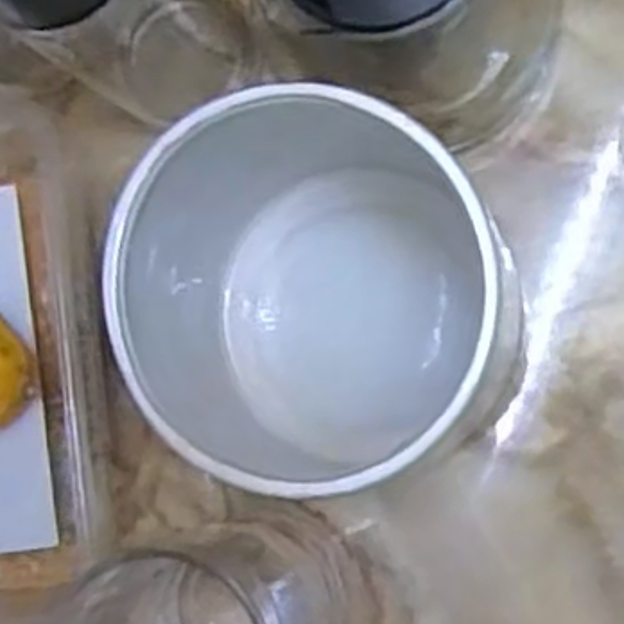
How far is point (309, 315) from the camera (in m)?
0.370
